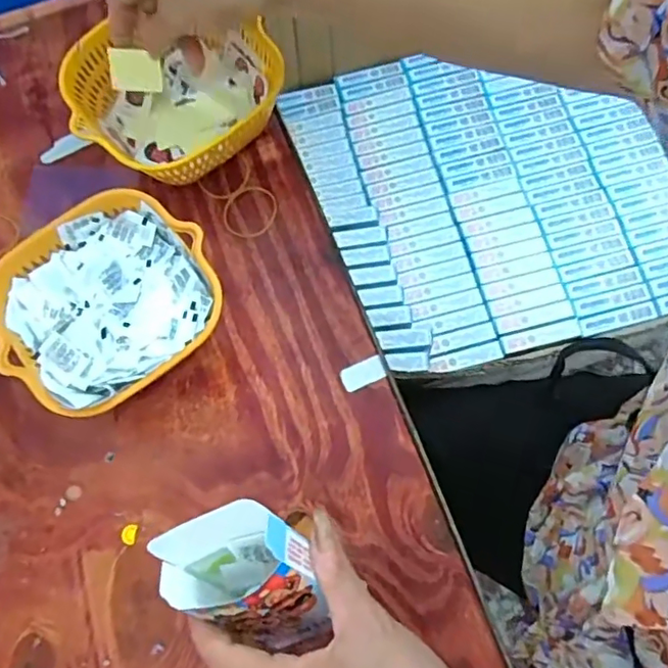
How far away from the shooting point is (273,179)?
473 millimetres

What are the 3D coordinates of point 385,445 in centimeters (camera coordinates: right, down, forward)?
(3.6, 7.8, 40.5)

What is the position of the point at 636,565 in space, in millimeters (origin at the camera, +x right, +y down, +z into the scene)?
(133, 102, 256)

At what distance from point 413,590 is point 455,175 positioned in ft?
1.692

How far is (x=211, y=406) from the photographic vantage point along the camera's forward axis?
0.421 metres

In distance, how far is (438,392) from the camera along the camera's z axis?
0.577 metres

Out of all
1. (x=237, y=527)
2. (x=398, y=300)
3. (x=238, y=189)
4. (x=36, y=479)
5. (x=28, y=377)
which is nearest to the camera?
(x=237, y=527)

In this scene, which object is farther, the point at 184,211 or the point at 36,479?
the point at 184,211

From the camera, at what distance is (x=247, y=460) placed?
40.8 cm

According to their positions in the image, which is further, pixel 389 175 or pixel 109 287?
pixel 389 175

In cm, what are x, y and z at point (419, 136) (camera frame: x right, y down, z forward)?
(10.9, -25.3, 74.5)

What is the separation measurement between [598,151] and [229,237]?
516 millimetres

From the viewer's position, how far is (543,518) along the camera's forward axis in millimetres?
422

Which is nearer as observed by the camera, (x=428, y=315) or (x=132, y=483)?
(x=132, y=483)

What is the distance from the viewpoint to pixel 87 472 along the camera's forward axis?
0.410 m

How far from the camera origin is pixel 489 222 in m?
0.708

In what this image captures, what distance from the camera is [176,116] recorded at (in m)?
0.475

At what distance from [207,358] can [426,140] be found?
18.13 inches

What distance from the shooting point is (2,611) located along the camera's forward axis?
1.267ft

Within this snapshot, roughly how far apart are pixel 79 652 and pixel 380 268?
43.0cm

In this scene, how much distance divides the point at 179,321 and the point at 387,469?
0.173 m

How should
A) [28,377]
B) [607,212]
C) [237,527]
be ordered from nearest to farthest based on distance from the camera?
1. [237,527]
2. [28,377]
3. [607,212]

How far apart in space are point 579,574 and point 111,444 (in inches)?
13.04
